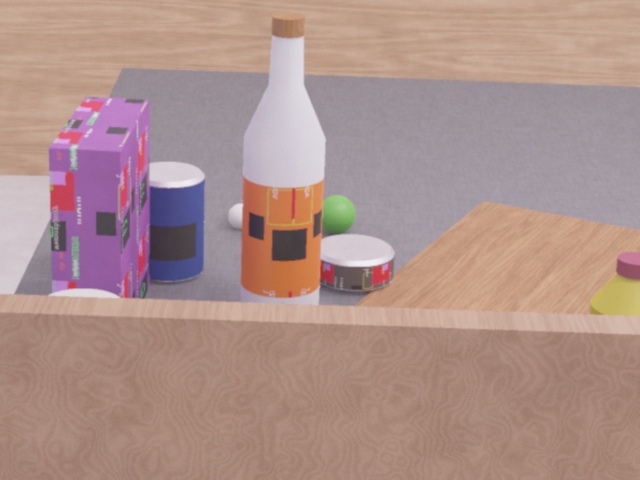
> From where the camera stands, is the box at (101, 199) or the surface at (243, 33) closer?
the box at (101, 199)
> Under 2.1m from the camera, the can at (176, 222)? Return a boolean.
true
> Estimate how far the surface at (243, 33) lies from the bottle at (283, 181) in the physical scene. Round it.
3.0m
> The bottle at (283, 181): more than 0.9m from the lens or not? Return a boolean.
true
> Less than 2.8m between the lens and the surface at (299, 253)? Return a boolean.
true
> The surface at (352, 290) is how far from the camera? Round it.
1.6m
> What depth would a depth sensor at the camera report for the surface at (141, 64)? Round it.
4.4m
